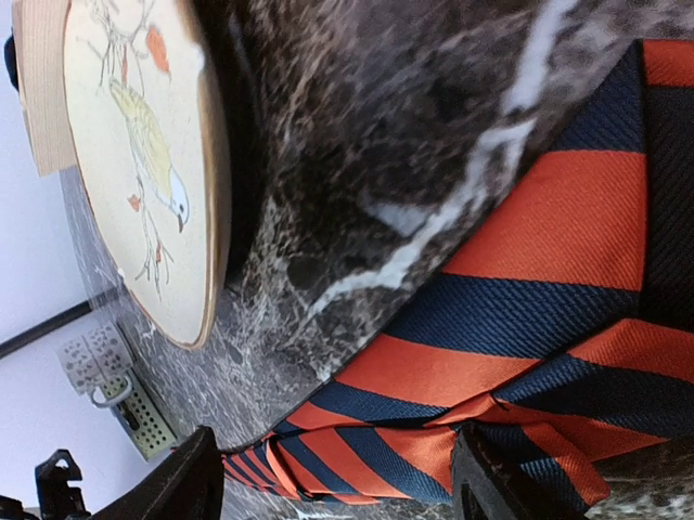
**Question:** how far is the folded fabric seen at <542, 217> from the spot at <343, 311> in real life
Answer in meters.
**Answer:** 0.069 m

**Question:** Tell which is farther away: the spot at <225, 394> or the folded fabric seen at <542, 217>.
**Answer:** the spot at <225, 394>

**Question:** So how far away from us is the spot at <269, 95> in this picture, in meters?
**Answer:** 0.099 m

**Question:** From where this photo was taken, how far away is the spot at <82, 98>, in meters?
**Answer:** 0.178 m

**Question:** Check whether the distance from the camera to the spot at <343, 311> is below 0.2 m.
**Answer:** yes

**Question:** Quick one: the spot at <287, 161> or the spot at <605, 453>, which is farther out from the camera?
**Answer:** the spot at <287, 161>

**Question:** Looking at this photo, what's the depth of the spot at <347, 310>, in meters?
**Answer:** 0.113 m

